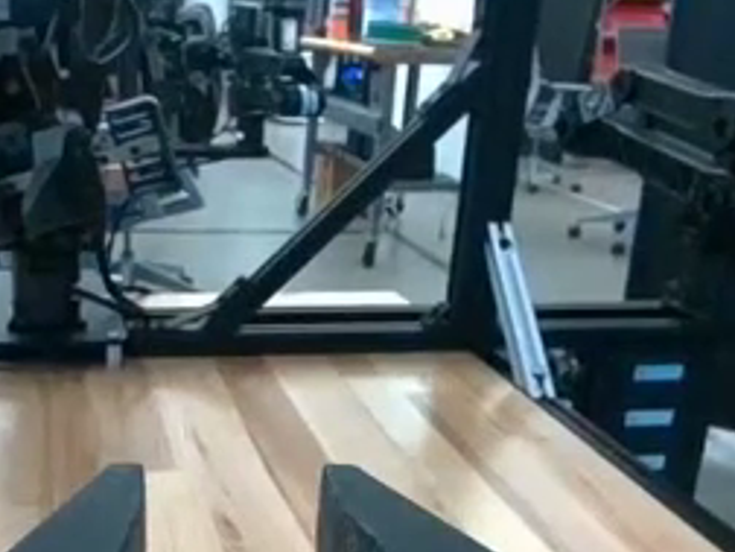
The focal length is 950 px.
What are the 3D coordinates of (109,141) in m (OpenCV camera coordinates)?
(-0.160, -0.084, 0.575)

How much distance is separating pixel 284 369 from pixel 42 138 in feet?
0.97

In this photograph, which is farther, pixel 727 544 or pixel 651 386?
pixel 651 386

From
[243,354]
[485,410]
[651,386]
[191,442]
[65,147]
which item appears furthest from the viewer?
[651,386]

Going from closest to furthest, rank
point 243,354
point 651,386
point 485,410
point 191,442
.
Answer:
point 191,442 < point 485,410 < point 243,354 < point 651,386

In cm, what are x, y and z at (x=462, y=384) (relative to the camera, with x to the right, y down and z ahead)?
(7.0, 8.5, 77.1)

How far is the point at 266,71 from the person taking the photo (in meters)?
2.26

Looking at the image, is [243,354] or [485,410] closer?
[485,410]

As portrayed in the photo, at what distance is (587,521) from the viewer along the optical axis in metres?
0.57

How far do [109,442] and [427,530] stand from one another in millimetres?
547

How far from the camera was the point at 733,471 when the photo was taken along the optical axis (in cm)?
300.2

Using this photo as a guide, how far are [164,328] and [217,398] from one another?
4.12 inches

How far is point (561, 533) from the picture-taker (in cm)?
55.3

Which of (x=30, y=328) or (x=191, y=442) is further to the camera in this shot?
(x=30, y=328)

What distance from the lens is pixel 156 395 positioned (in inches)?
26.75

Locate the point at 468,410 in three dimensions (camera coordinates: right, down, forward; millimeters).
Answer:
(69, 99, 716)

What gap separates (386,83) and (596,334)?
10.087ft

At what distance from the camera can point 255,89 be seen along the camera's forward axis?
7.450ft

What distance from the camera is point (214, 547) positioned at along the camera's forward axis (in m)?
0.49

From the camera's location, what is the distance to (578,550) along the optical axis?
533 mm

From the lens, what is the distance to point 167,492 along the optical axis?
1.777ft

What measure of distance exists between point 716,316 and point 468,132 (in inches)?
12.32

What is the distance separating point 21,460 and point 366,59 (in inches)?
127.34
